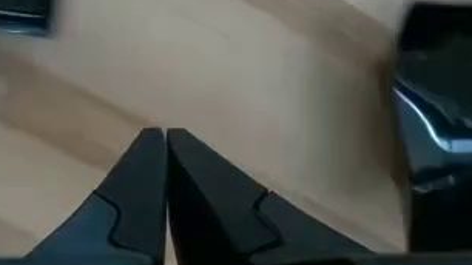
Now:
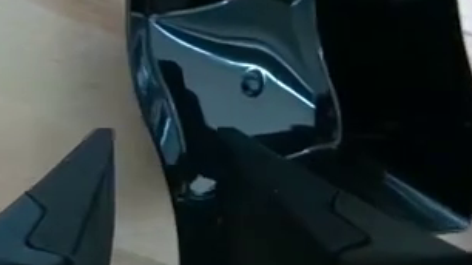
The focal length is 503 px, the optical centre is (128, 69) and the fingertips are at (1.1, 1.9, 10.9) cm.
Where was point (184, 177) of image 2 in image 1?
[429, 177]
